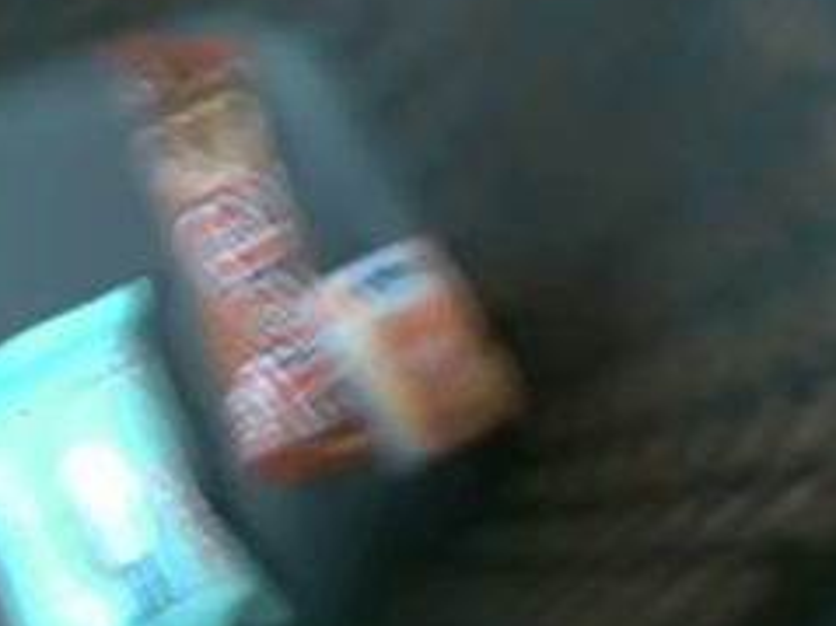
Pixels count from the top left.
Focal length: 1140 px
If you stretched a string from the orange-red snack packet at (190, 92) straight to the green packet at (43, 431), how long would it be? 5.6 inches.
How wide does the orange-red snack packet at (190, 92) measure? 1.7 inches.
Determine the length of the orange-red snack packet at (190, 92). 6.8 inches.
The orange-red snack packet at (190, 92) or the green packet at (43, 431), farther from camera? The orange-red snack packet.
